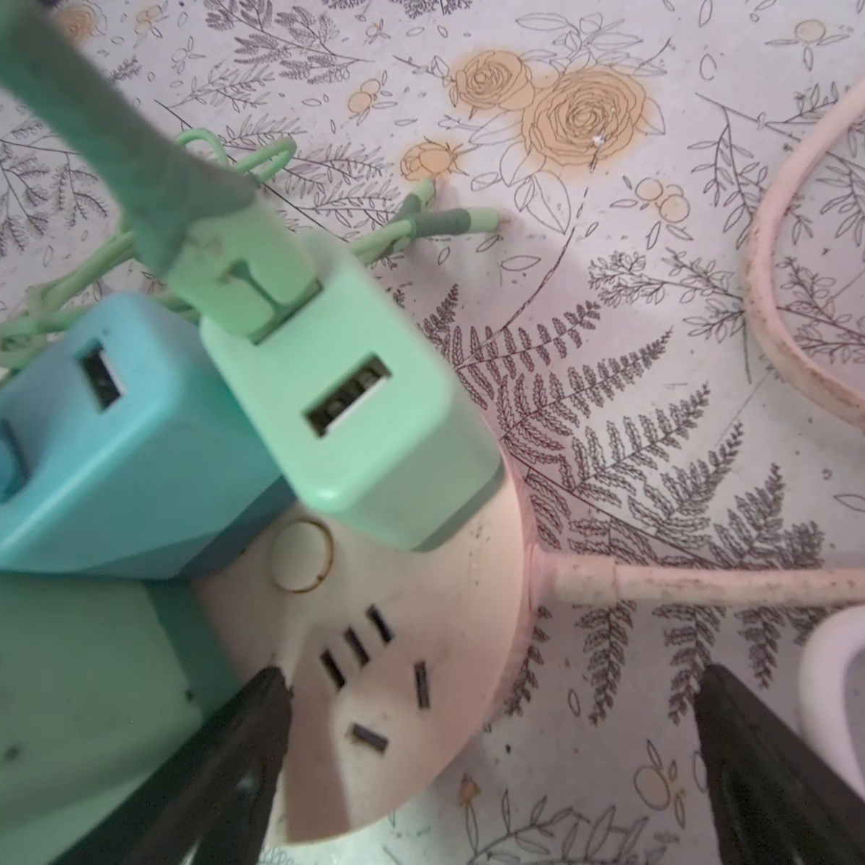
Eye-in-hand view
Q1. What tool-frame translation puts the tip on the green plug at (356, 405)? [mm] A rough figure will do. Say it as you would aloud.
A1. Left by eighteen millimetres, up by fifty-nine millimetres, back by two millimetres

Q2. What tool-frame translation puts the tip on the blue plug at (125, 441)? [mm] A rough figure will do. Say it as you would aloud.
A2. Left by fifty-two millimetres, up by fifty-three millimetres, forward by zero millimetres

